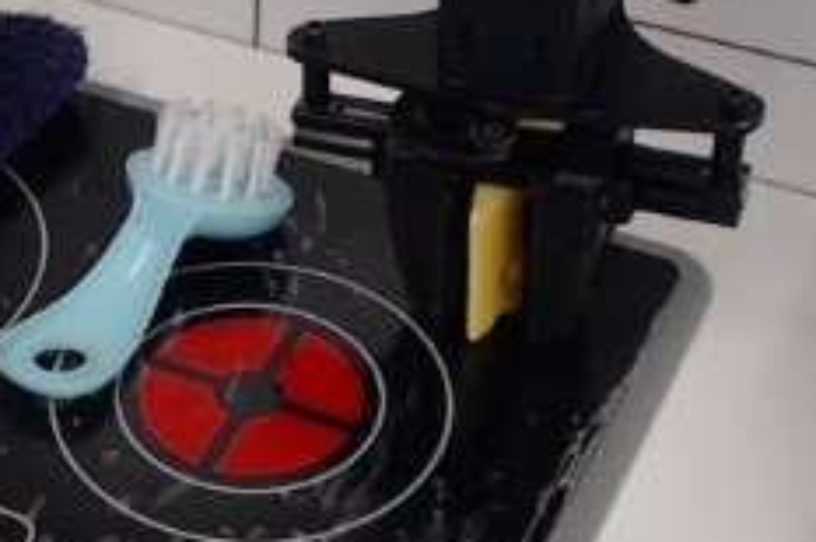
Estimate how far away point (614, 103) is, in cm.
44.8
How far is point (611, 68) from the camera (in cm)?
45.7
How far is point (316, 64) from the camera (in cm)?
47.3
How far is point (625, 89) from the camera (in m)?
0.45
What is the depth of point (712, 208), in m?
0.46
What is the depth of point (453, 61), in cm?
45.1
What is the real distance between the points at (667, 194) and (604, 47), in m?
0.04
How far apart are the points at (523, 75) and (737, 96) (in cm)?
4.5
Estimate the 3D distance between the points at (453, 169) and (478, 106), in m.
0.03
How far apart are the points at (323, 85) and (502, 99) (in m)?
0.05
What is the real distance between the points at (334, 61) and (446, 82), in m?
0.03
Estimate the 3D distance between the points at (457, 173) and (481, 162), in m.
0.007
